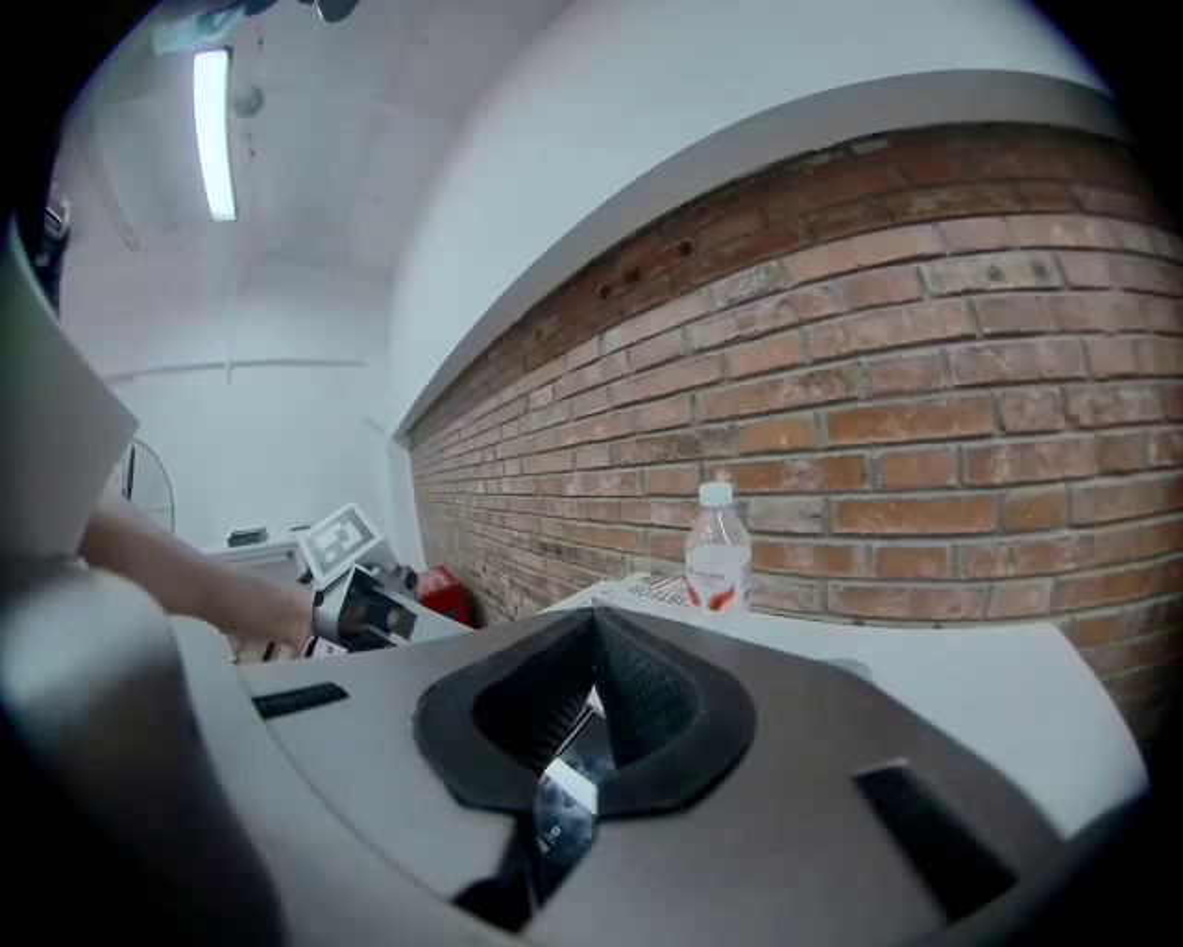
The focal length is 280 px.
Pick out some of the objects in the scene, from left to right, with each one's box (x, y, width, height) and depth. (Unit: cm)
red box: [416, 566, 57, 61], 112.4 cm
clear plastic bottle: [686, 483, 66, 144], 24.7 cm

